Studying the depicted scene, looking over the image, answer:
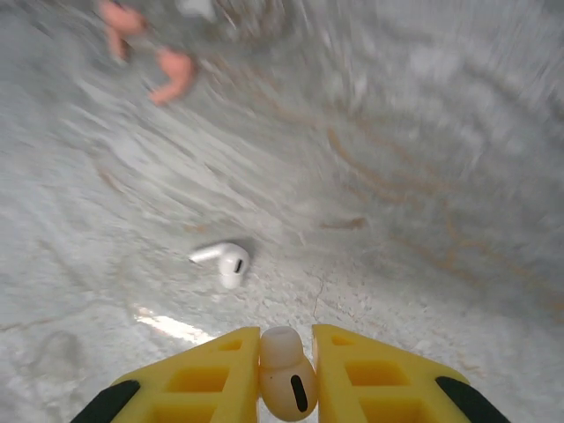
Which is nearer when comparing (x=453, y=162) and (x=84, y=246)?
(x=453, y=162)

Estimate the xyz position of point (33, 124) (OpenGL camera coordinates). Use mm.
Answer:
(-153, 54, -209)

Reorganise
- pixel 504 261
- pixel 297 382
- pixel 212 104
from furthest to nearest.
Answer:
pixel 212 104
pixel 504 261
pixel 297 382

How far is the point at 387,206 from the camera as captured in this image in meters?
0.17

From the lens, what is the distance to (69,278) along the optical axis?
20.1 cm

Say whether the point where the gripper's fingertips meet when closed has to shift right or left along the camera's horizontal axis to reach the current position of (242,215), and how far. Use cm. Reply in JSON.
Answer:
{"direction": "left", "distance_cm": 2.3}

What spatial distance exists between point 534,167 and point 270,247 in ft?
0.44

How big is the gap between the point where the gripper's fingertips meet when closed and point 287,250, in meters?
0.09

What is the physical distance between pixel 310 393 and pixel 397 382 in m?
0.02

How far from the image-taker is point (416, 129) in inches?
6.71

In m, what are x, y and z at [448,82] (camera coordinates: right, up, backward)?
(0.082, 0.064, -0.168)

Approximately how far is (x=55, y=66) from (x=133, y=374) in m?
0.21

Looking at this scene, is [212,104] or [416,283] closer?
[416,283]

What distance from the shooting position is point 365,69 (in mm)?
176

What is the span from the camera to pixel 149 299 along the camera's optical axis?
0.629 feet

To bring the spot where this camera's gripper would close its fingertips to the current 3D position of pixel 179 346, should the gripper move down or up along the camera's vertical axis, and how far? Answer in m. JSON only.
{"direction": "down", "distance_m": 0.039}

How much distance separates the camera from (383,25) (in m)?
0.17

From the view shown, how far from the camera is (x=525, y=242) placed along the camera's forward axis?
160mm

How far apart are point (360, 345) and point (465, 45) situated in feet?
0.53

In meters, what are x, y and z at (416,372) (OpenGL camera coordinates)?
(0.025, -0.031, -0.065)

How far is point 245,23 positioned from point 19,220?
179 mm

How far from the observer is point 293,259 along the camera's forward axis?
179 mm

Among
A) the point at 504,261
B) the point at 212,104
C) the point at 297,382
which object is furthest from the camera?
the point at 212,104

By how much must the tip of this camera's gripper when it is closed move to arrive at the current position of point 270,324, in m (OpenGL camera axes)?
(-0.008, -0.023, -0.086)

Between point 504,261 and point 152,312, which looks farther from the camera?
point 152,312

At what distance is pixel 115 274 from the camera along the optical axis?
0.20m

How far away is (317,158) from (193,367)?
0.13 m
